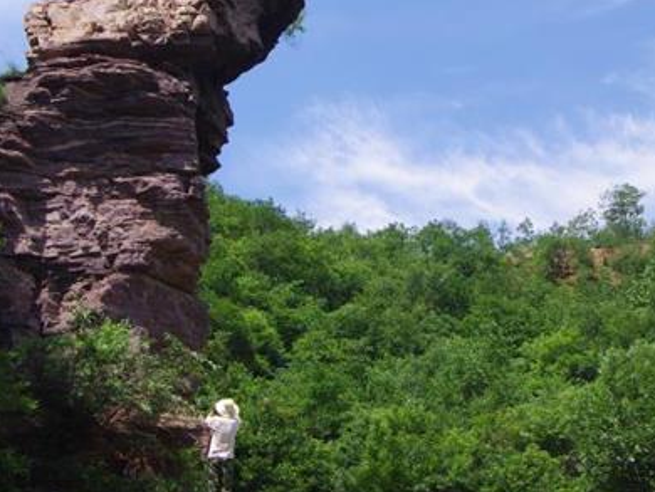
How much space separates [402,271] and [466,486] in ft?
86.0

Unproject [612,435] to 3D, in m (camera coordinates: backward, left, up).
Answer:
(-22.51, -5.45, -3.62)

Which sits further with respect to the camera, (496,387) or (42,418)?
(496,387)

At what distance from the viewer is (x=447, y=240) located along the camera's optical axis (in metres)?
57.3

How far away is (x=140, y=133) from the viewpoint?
17067 millimetres

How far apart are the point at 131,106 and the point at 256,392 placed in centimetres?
1163

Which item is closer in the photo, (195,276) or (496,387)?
(195,276)

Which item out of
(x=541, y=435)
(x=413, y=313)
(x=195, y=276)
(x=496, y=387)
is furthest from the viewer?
(x=413, y=313)

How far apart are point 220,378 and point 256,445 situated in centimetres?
324

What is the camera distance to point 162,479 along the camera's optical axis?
14.7 meters

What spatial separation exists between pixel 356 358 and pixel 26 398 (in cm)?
2496

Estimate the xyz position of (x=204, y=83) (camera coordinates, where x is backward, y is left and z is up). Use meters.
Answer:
(-18.87, 2.03, 2.68)

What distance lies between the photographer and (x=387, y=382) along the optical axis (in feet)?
112

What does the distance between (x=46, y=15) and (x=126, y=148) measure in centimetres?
313

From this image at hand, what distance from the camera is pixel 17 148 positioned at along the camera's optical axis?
1697 centimetres

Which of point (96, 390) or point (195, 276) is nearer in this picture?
point (96, 390)

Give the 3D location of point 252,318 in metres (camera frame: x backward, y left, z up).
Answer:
(-37.46, 2.41, -2.32)

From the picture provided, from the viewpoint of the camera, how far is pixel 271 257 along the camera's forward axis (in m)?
46.1

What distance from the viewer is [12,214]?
1644 cm

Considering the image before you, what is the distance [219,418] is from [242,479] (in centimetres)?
1002

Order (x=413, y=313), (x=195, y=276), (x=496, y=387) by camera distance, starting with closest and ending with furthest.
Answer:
(x=195, y=276), (x=496, y=387), (x=413, y=313)

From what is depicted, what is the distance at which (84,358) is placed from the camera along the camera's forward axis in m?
14.7

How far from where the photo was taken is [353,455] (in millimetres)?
26002
